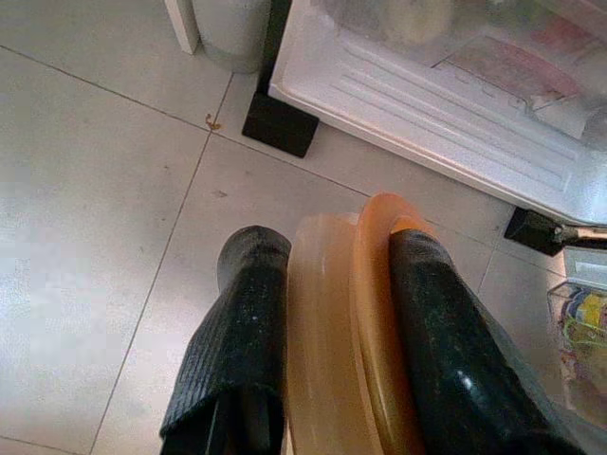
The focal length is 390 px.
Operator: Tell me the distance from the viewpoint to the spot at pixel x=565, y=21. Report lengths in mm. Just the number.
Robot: 411
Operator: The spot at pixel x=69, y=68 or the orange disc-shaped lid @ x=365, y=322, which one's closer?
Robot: orange disc-shaped lid @ x=365, y=322
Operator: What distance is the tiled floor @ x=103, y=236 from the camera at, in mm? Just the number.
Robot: 618
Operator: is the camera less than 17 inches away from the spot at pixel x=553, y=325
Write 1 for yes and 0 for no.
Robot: 0
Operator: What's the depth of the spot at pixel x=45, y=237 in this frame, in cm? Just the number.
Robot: 61.0
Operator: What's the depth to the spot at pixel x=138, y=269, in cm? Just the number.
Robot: 63.1
